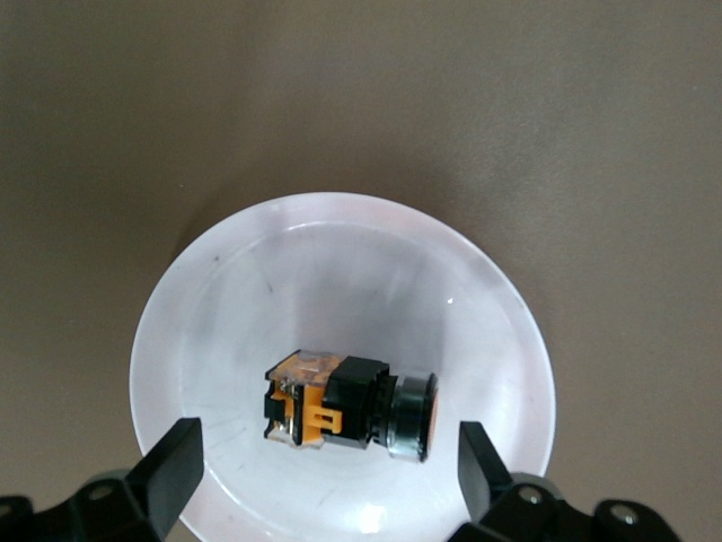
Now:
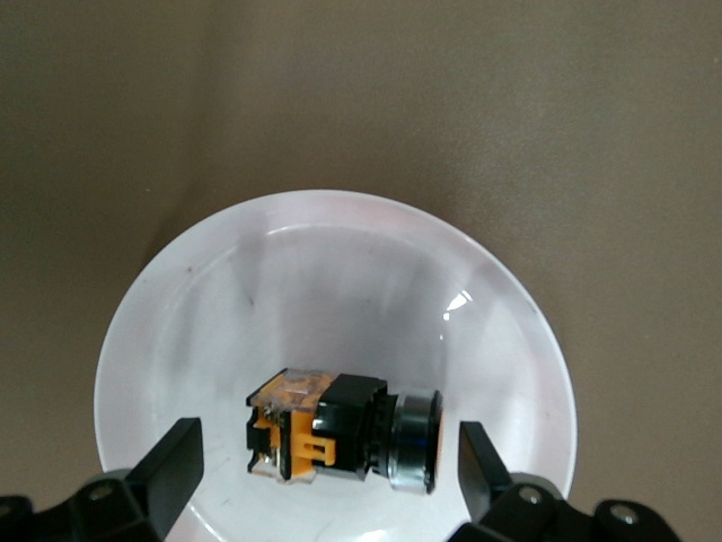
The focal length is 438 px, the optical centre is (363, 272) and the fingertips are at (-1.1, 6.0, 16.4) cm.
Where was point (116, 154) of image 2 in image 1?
[154, 152]
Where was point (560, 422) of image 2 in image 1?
[541, 407]
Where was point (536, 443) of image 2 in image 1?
[520, 425]
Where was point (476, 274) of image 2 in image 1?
[472, 272]
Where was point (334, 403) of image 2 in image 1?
[342, 380]
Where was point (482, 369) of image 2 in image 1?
[474, 356]
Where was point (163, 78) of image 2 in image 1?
[197, 86]
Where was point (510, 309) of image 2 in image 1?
[501, 305]
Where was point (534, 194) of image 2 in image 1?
[527, 202]
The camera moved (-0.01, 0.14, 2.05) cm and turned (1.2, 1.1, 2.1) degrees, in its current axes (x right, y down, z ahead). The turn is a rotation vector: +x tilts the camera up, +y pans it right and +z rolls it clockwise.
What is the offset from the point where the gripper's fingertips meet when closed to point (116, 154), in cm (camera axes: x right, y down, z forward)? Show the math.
Same point in image 1: (154, 152)
Lens distortion: small
Without the rotation = (154, 152) rotated by (-1.2, -1.1, -2.1) degrees = (141, 169)
Parallax in x = 141 - 116 = 25 px
Pixels from centre = 141 - 363 = -222 px
Depth = (focal length × move right - pixels from centre × move ahead) / parallax = (438 × (-0.01) - (-222) × 2.05) / 25 = (-4.38 - (-455.1)) / 25 = 450.72 / 25 = 18.0 cm
Right of the camera ≈ -10.3 cm
Down from the camera ≈ -4.9 cm
Offset = (right, down, depth) - fingertips = (-10.3, -4.9, 18.0) - (-1.1, 6.0, 16.4) = (-9.2, -10.9, 1.6) cm
If I closed now, would that point be between the fingertips? no
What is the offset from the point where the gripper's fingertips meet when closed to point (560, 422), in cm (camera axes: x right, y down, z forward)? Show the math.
Same point in image 1: (541, 407)
Lens distortion: small
Without the rotation = (541, 407) rotated by (-1.2, -1.1, -2.1) degrees = (537, 410)
Parallax in x = 537 - 560 = -23 px
Pixels from centre = 537 - 363 = 174 px
Depth = (focal length × move right - pixels from centre × move ahead) / parallax = (438 × (-0.01) - 174 × 2.05) / (-23) = (-4.38 - 356.7) / (-23) = -361.08 / (-23) = 15.7 cm
Right of the camera = (x - centre x) × depth / focal length = (560 - 363) × 15.7 / 438 = 7.1 cm
Down from the camera = (y - centre y) × depth / focal length = (422 - 272) × 15.7 / 438 = 5.4 cm
Offset = (right, down, depth) - fingertips = (7.1, 5.4, 15.7) - (-1.1, 6.0, 16.4) = (8.2, -0.6, -0.7) cm
If I closed now, would that point be between the fingertips? no
